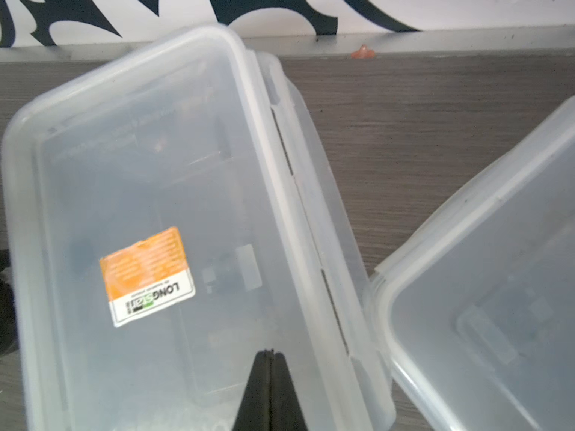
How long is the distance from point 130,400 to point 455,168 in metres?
0.262

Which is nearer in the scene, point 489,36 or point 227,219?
point 227,219

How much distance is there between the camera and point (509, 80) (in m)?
0.218

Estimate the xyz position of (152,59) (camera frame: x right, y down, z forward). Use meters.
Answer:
(-0.069, -0.074, 0.128)

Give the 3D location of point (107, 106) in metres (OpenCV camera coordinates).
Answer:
(-0.105, -0.059, 0.144)

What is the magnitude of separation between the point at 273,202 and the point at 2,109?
39.3 cm

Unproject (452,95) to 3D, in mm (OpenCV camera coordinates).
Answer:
(139, -94, 222)

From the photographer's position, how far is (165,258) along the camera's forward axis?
13.3cm

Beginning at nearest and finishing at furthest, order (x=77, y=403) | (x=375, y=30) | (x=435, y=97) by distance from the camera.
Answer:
(x=77, y=403) → (x=435, y=97) → (x=375, y=30)

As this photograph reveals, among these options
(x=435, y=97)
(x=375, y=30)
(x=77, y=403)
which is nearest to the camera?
(x=77, y=403)

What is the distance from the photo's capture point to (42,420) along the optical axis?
10.8 cm

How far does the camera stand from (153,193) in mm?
140

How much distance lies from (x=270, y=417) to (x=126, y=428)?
0.327ft

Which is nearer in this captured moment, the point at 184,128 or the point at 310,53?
the point at 184,128

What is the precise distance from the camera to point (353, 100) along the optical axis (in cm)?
23.3

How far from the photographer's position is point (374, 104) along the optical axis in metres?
0.230

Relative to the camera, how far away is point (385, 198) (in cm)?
21.3

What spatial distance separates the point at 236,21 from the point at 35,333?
0.282 meters

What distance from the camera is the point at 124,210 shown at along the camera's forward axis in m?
0.138

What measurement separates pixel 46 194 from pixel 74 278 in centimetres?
4.7

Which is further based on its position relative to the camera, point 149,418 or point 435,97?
point 435,97

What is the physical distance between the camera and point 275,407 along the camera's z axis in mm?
72

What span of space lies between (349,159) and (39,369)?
23.1 centimetres
